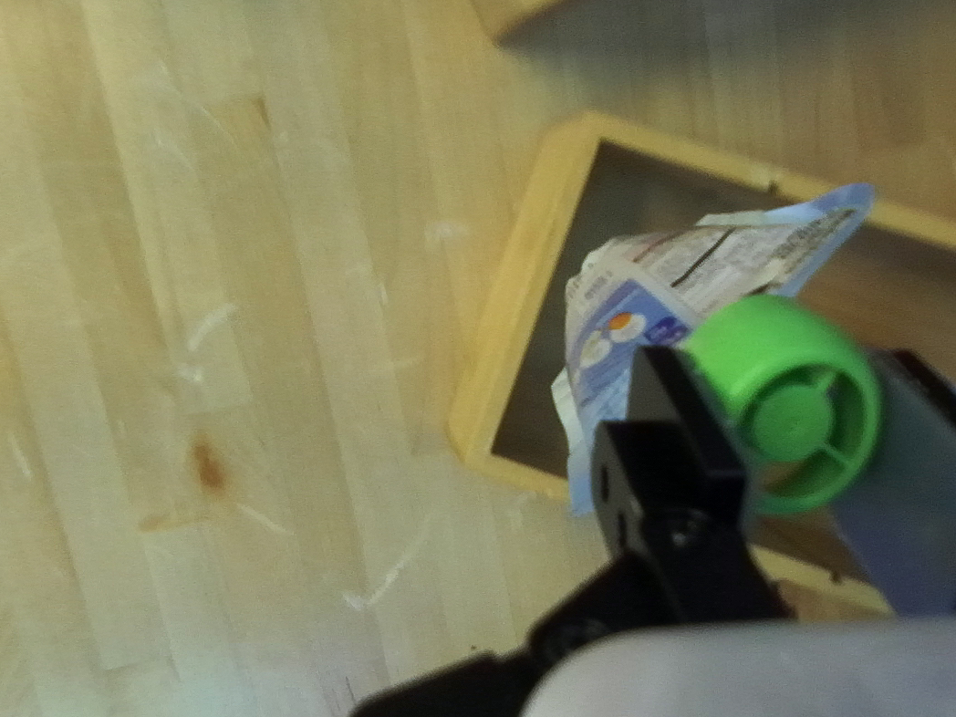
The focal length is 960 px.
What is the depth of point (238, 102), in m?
0.35
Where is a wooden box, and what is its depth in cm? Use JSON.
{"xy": [937, 288], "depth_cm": 38.6}
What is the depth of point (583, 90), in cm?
36.3
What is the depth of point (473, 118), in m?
0.36
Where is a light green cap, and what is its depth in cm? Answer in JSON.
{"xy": [784, 370], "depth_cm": 14.4}
